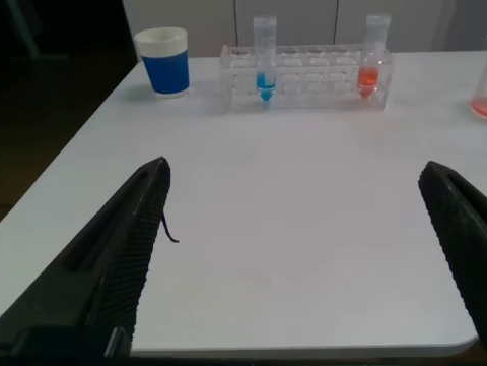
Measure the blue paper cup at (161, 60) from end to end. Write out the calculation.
Actual span ≈ 10.7 cm
Opposite edges: (160, 27), (163, 96)
Apparent span = √((163 − 160)² + (96 − 27)²) = 69 px
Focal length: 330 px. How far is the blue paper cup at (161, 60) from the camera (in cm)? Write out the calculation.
Depth = focal length × actual span ÷ apparent span = 330 × 10.7 ÷ 69 = 51.2 cm
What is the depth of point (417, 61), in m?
0.623
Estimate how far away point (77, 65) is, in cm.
283.5
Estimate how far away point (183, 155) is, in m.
0.405
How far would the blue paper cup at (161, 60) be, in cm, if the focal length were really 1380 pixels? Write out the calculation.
Depth = focal length × actual span ÷ apparent span = 1380 × 10.7 ÷ 69 = 214.0 cm
